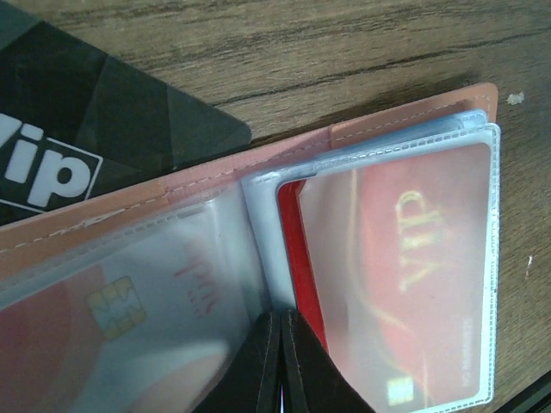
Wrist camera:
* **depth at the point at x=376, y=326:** 9.5 centimeters.
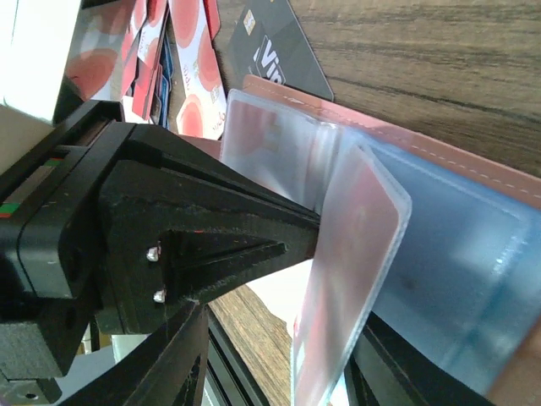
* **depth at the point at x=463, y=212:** 8.4 centimeters.
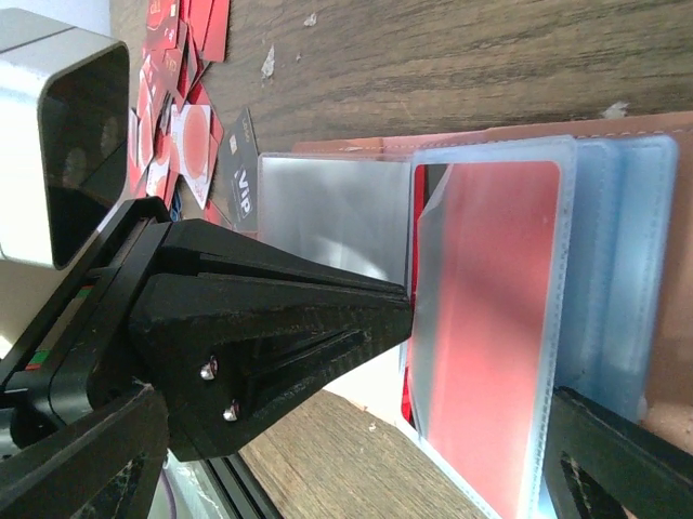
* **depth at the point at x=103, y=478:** 7.2 centimeters.
